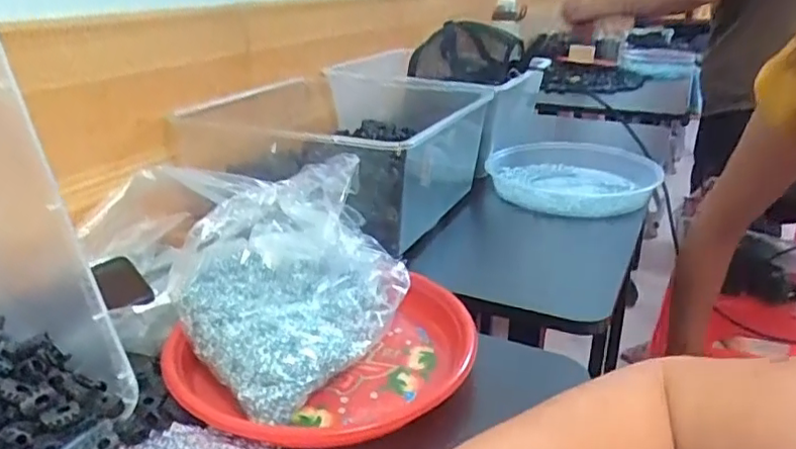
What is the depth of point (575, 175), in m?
0.84
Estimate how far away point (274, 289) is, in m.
0.45
